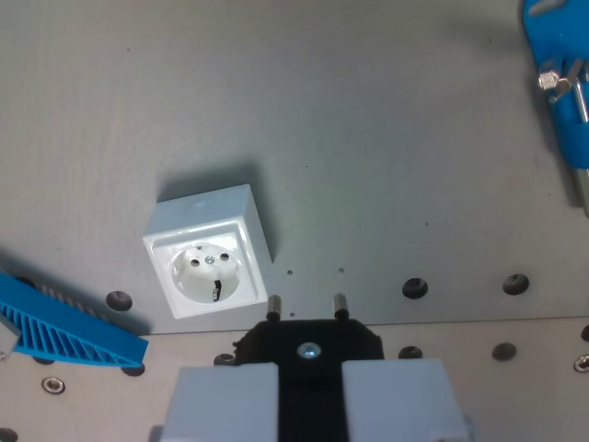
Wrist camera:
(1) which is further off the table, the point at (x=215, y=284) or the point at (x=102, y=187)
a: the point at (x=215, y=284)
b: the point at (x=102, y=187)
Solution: a
